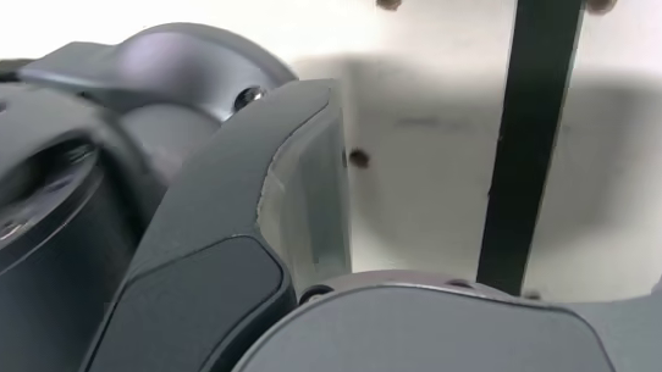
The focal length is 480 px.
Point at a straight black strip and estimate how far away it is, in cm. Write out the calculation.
Position in the image: (539, 114)
Opposite edges: (501, 120), (557, 132)
Span in the image = sqrt((557 - 501)**2 + (132 - 120)**2) = 57 px
Actual span ~ 2.0 cm
Distance = focal length * actual span / span in the image = 480 * 2.0 / 57 = 16.8 cm
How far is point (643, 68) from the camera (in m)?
0.15
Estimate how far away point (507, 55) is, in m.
0.16
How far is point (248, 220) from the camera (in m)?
0.08
